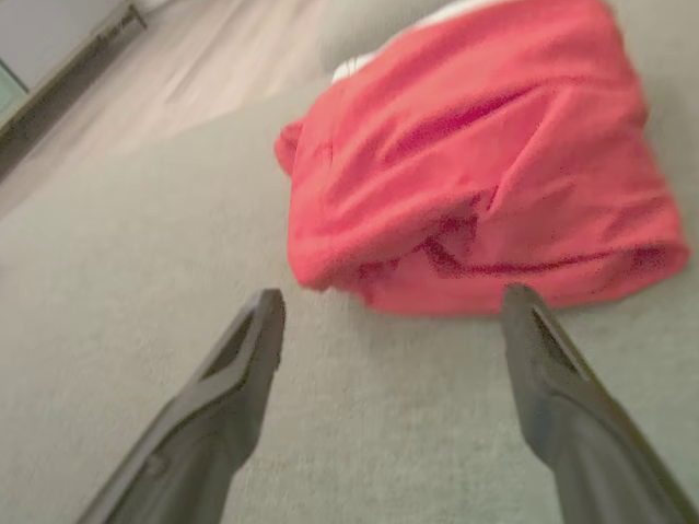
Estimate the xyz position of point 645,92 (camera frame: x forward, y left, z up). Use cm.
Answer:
(24.7, -14.2, 8.1)

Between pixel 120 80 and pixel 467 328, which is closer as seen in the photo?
pixel 467 328

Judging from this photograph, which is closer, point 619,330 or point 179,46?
point 619,330

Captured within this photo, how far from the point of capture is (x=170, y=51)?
2.44 meters

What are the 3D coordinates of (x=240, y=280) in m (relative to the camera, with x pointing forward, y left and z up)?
(0.296, 0.059, -0.010)

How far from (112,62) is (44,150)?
0.80m

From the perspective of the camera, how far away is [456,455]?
0.18m

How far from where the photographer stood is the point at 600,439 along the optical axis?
7.1 centimetres

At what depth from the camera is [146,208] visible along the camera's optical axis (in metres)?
0.42

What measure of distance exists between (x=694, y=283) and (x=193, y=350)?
0.740ft

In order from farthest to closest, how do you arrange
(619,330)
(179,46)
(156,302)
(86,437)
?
(179,46) → (156,302) → (86,437) → (619,330)

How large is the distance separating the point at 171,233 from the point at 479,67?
240 mm

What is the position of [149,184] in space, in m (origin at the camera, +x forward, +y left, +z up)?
(0.453, 0.163, 0.064)

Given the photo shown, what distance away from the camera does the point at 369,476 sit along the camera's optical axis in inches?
7.68

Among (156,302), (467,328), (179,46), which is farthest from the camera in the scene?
(179,46)

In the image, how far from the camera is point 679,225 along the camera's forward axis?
0.593 feet

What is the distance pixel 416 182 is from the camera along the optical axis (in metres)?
0.20

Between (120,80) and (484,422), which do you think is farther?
(120,80)

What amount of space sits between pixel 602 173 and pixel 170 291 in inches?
9.60

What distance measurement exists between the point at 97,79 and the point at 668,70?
2.91 meters

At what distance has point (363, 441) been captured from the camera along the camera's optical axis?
20.3 cm

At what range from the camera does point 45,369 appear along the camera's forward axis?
1.105 ft

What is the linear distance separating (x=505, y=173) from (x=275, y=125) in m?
0.27
